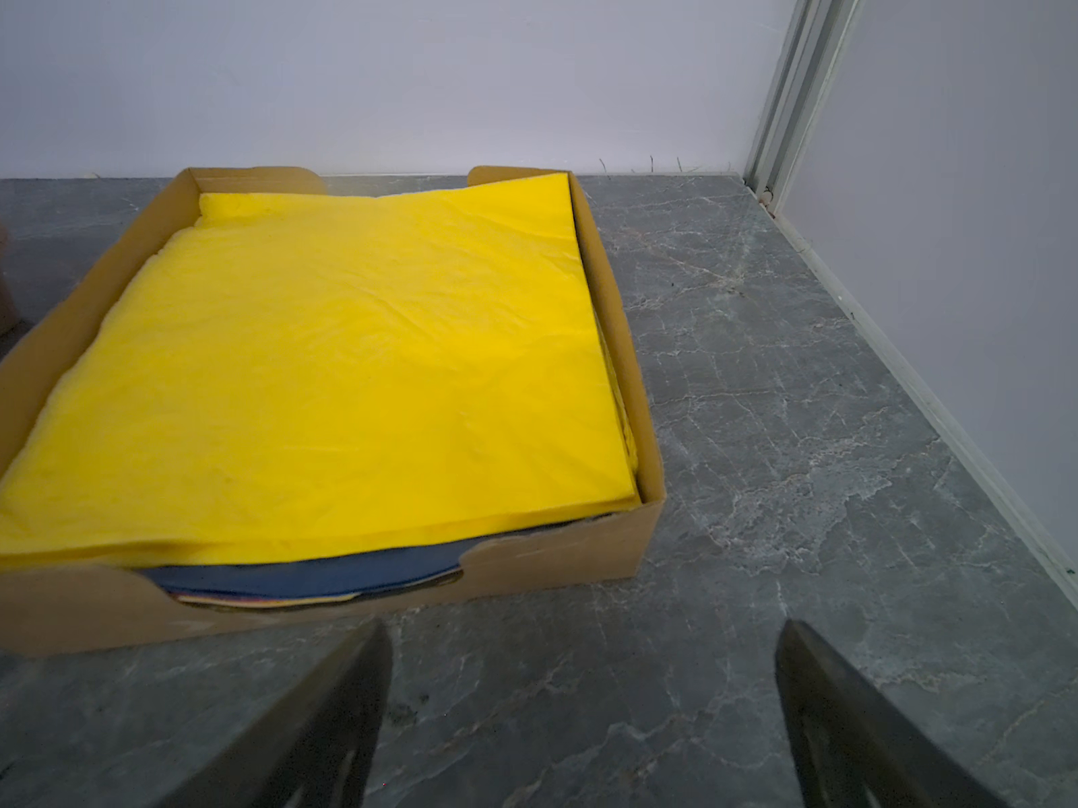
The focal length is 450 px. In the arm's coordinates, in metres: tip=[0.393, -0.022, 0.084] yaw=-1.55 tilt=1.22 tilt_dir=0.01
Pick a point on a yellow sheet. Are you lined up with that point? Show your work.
Yellow sheet: at (339, 382)
Spot straight below the gripper: (568, 719)
Error right in the picture ≈ -0.091 m
Error up in the picture ≈ 0.095 m
Picture right, in the arm's axes = (cos(yaw), sin(yaw)) = (cos(-1.55), sin(-1.55)) = (0.021, -1.000)
Picture up, in the arm's axes = (-sin(yaw), cos(yaw)) = (1.000, 0.021)
Move = error right × picture right + error up × picture up = -0.091 × (0.021, -1.000) + 0.095 × (1.000, 0.021) = (0.093, 0.093) m
New position = tip + move = (0.393, -0.022) + (0.093, 0.093) = (0.486, 0.071) m
Length of the move = √(0.093² + 0.093²) = 0.132 m
Lined up (within 0.02 m)? 0.132 ≥ 0.02, so no
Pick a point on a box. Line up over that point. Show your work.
Box: at (56, 610)
Spot straight below the gripper: (568, 719)
Error right in the picture ≈ -0.145 m
Error up in the picture ≈ 0.018 m
Picture right, in the arm's axes = (cos(yaw), sin(yaw)) = (cos(-1.55), sin(-1.55)) = (0.021, -1.000)
Picture up, in the arm's axes = (-sin(yaw), cos(yaw)) = (1.000, 0.021)
Move = error right × picture right + error up × picture up = -0.145 × (0.021, -1.000) + 0.018 × (1.000, 0.021) = (0.015, 0.145) m
New position = tip + move = (0.393, -0.022) + (0.015, 0.145) = (0.408, 0.123) m
Length of the move = √(0.015² + 0.145²) = 0.146 m
Already lined up (within 0.02 m)? 0.146 ≥ 0.02, so no
